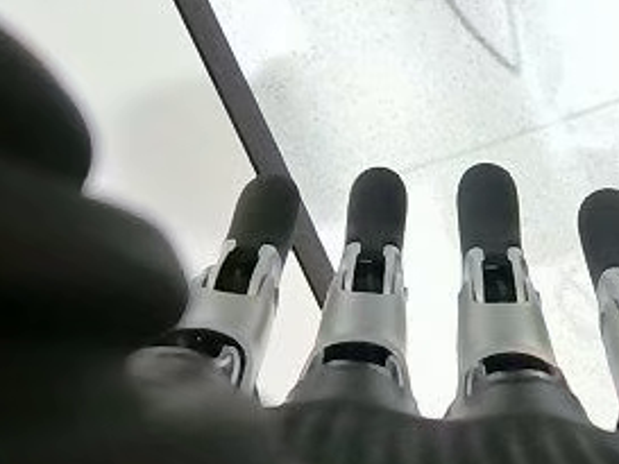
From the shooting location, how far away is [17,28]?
0.375 meters

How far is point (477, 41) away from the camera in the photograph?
0.537 metres

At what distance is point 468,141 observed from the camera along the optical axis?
1.871 feet

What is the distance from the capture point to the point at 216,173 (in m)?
0.497

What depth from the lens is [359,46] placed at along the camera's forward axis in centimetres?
57.0

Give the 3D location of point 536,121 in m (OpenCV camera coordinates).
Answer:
(0.189, -0.093, 0.545)

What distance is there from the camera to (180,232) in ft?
1.467

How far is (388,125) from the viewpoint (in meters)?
0.589

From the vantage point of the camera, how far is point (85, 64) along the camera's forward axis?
0.414m

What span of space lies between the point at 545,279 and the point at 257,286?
529 millimetres

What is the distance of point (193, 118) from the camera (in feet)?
1.610

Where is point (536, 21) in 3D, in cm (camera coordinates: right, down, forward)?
(18.0, -16.8, 51.6)

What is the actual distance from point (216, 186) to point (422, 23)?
0.220m

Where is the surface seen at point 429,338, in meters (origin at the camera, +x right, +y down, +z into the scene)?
(0.117, 0.103, 0.649)

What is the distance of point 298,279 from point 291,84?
17.6 cm
